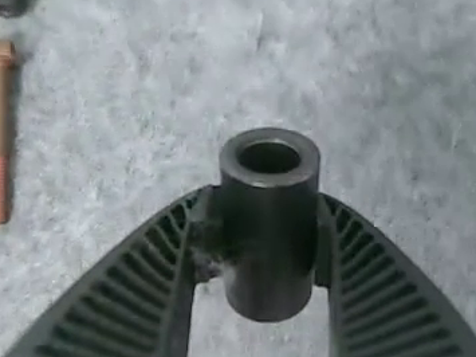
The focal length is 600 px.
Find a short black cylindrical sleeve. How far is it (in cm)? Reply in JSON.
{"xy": [268, 244], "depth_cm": 11.0}
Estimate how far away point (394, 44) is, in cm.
24.3
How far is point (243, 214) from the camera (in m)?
0.107
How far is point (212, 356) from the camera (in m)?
0.220
